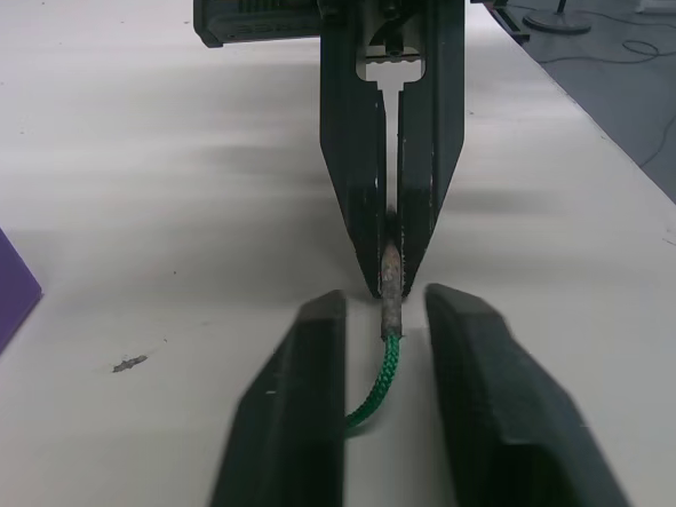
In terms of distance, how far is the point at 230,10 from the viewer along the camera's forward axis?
0.133m

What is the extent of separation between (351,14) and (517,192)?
8.3 centimetres

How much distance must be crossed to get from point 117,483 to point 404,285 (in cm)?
7.4

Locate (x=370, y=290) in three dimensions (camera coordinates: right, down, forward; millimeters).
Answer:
(8, 9, 113)

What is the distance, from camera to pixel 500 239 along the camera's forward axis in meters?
0.136

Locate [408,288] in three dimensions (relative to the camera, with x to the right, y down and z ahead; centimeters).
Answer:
(1.8, 0.9, 11.2)

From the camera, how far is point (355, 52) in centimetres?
11.2

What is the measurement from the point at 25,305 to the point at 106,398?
1.49 inches

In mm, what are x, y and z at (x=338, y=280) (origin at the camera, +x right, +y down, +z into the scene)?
(0, 7, 122)

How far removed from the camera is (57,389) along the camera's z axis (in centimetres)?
10.2

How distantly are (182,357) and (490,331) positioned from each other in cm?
7.2

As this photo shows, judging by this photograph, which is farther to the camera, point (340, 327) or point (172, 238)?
point (172, 238)

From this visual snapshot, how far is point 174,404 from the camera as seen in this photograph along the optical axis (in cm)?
9.9

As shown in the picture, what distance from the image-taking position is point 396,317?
0.103 meters

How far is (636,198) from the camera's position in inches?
6.03

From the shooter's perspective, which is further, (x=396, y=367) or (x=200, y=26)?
(x=200, y=26)

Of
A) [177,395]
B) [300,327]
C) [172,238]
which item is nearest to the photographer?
[300,327]

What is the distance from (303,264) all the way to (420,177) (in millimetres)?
42

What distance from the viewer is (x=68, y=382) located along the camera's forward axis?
0.104m

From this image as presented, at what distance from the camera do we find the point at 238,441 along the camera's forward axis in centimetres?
6.4

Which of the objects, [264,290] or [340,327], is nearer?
[340,327]

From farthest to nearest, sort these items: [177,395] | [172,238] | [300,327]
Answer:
[172,238] > [177,395] > [300,327]
